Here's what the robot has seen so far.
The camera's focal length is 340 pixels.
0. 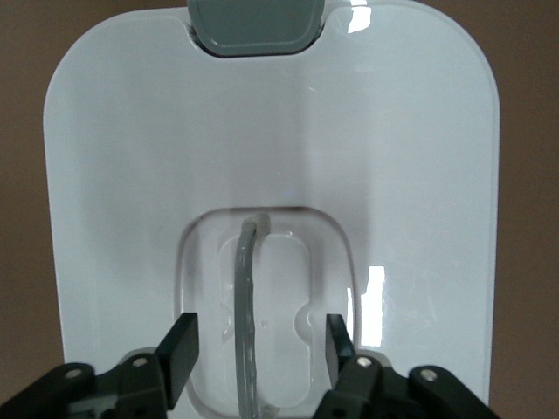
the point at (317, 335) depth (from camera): 18 cm.
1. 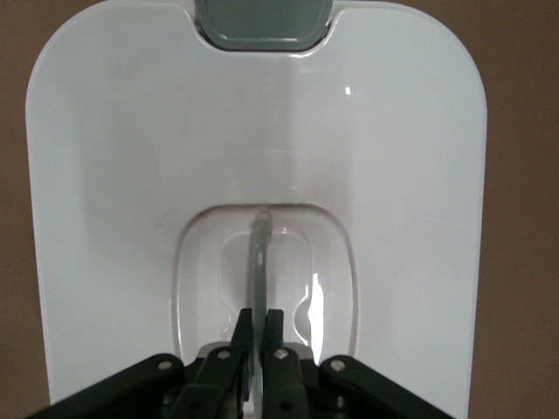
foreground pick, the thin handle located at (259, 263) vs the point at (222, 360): The point at (222, 360).
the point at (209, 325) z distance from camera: 18 cm.
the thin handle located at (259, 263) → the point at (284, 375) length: 7 cm.
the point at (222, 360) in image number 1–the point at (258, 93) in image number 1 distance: 12 cm.
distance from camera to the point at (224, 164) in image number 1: 17 cm.
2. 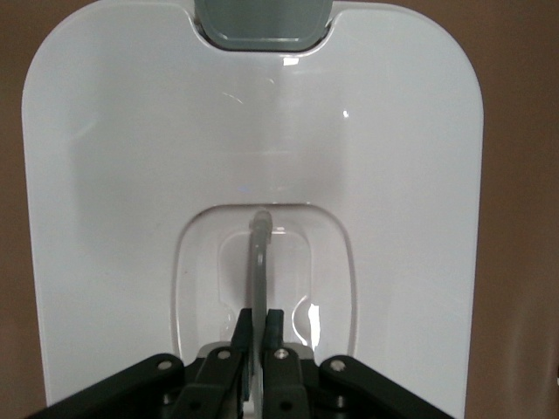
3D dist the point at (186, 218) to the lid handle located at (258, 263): 4 cm.
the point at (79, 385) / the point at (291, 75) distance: 18 cm.
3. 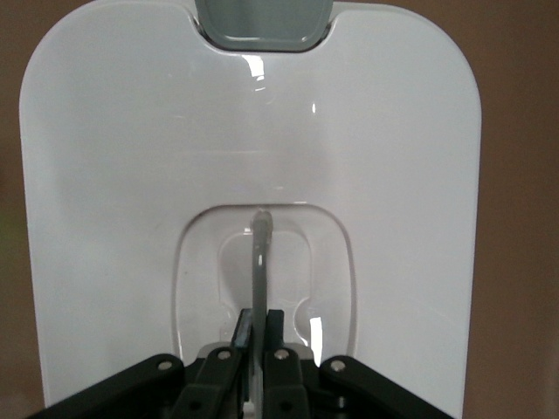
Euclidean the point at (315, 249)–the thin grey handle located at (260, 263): 3 cm.
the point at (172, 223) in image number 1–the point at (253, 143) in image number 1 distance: 6 cm.
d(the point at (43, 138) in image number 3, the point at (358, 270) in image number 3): 16 cm.
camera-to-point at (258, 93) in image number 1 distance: 16 cm.
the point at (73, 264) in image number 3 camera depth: 16 cm.
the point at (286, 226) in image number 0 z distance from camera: 17 cm.
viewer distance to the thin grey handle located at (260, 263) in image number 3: 16 cm.
